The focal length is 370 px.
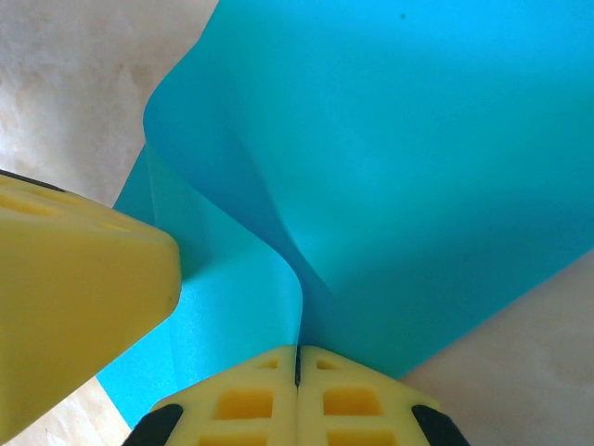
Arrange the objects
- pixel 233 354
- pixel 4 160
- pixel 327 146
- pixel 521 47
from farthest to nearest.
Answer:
pixel 4 160
pixel 233 354
pixel 327 146
pixel 521 47

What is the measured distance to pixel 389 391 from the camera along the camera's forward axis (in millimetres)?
67

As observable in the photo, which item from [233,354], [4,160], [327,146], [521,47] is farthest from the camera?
[4,160]

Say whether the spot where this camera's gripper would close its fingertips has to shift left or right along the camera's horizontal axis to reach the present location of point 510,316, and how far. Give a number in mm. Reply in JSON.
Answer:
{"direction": "right", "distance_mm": 40}

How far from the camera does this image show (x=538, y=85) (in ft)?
0.20

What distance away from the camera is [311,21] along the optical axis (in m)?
0.08

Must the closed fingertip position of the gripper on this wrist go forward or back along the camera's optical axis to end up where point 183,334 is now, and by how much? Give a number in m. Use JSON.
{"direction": "forward", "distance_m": 0.021}

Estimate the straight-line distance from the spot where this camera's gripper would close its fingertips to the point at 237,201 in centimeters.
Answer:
4.5

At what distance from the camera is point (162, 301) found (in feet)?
0.24

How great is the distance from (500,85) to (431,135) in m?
0.01

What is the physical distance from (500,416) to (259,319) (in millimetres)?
58

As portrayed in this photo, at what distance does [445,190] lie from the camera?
0.07m

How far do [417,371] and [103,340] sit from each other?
0.209 feet

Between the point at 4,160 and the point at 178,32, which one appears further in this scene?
the point at 4,160

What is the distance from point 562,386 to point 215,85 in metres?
0.10

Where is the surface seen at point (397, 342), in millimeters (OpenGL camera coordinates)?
(22, -25, -80)

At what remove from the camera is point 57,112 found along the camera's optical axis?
0.445ft

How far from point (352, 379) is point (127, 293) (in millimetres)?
46

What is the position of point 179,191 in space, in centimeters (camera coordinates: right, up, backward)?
(-3.4, 1.0, -10.6)

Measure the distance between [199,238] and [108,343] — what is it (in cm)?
4.5

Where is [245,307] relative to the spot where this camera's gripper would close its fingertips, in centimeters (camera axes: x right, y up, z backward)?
(-1.5, 1.4, -0.6)

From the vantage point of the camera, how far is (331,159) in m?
0.08

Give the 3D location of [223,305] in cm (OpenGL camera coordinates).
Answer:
(-2.1, -2.2, -10.3)

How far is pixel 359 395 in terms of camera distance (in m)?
0.07

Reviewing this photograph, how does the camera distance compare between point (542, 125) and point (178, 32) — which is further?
point (178, 32)

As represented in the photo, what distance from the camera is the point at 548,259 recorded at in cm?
6.4
